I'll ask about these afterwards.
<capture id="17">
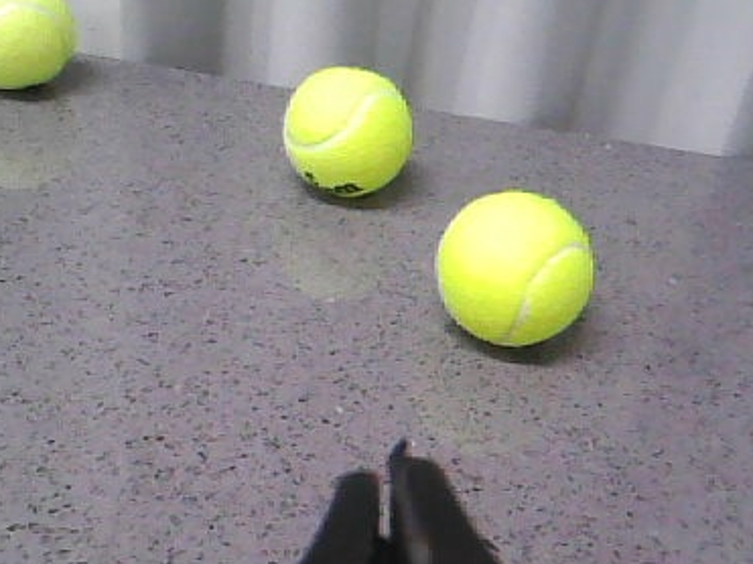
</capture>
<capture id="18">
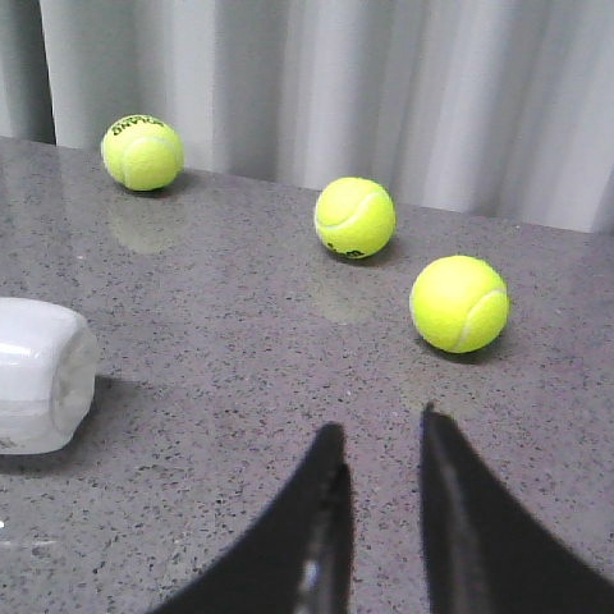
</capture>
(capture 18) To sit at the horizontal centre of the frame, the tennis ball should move left.
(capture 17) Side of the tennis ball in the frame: right.
